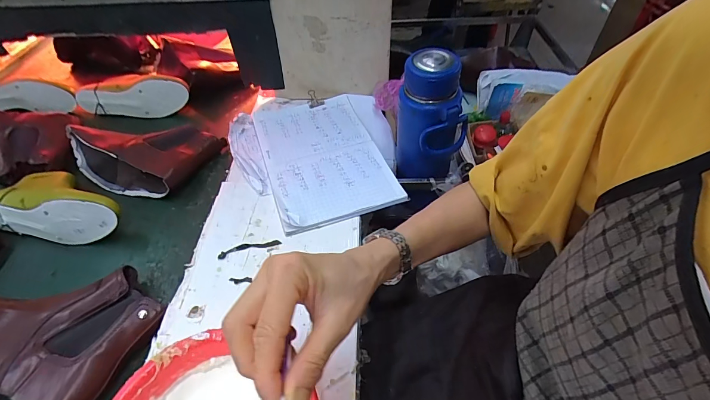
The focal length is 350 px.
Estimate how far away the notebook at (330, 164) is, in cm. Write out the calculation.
Opposite edges: (267, 174), (392, 140)
Real span ≈ 24.2 cm
Apparent span = √((392 − 267)² + (174 − 140)²) = 130 px
Distance from the camera = focal length × real span ÷ apparent span = 350 × 24.2 ÷ 130 = 65.2 cm
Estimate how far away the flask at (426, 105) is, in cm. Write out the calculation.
Opposite edges: (435, 48), (429, 177)
Real span ≈ 21.4 cm
Apparent span = √((435 − 429)² + (177 − 48)²) = 129 px
Distance from the camera = focal length × real span ÷ apparent span = 350 × 21.4 ÷ 129 = 58.1 cm
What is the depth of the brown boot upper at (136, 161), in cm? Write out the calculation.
Opposite edges: (70, 144), (226, 144)
Real span ≈ 29.7 cm
Apparent span = 226 − 70 = 156 px
Distance from the camera = focal length × real span ÷ apparent span = 350 × 29.7 ÷ 156 = 66.6 cm
